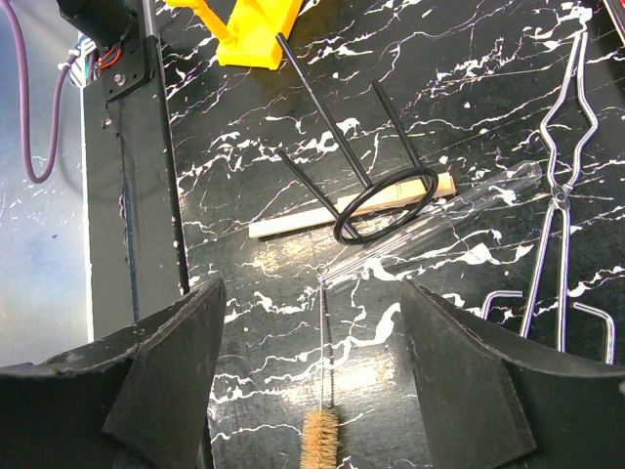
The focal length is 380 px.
how far away is the spot at [489, 405] from the camera in this shot
In m, please. Tell me briefly.
Looks like 0.073 m.
Next: the spot at [479, 53] or the spot at [599, 341], which is closer to the camera? Tell me briefly.
The closer one is the spot at [599, 341].
Along the viewing direction, how far away is the spot at [418, 322]? In m, please. Tell me briefly.
Roughly 0.123 m.
Range to the spot at [608, 23]? In m, please. Tell me briefly.
That's 0.277 m.
